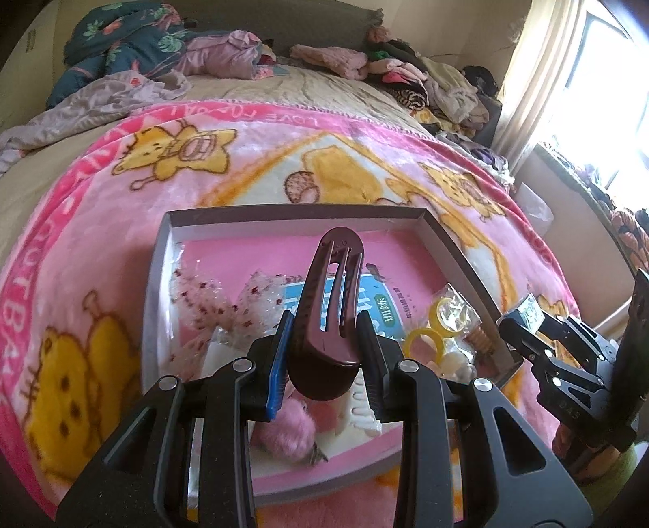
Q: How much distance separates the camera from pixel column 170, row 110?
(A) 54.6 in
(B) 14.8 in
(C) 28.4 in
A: (B)
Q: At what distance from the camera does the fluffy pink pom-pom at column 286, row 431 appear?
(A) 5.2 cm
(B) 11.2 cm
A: (B)
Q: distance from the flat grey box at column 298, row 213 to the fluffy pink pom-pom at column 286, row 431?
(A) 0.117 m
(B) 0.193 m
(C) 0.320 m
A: (B)
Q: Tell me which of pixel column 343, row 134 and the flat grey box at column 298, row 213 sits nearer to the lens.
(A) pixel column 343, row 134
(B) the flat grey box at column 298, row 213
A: (B)
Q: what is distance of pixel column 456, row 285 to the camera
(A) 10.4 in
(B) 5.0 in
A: (A)
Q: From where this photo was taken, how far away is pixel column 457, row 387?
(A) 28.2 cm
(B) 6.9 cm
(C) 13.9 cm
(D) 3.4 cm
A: (B)
